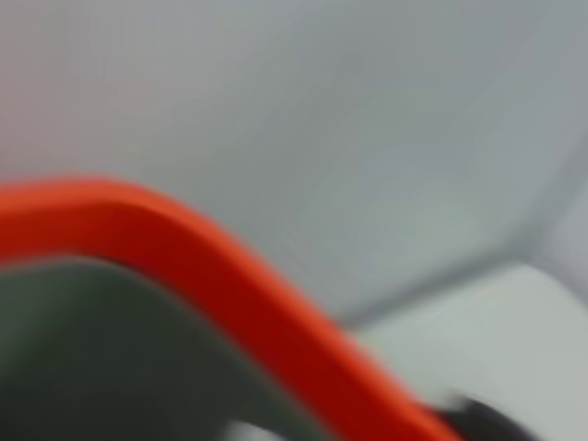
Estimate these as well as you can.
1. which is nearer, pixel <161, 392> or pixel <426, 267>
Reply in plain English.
The closer one is pixel <161, 392>.
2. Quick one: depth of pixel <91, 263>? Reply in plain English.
It's roughly 41.5 centimeters from the lens.
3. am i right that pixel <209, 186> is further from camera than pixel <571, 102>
no
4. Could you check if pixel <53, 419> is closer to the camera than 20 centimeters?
no
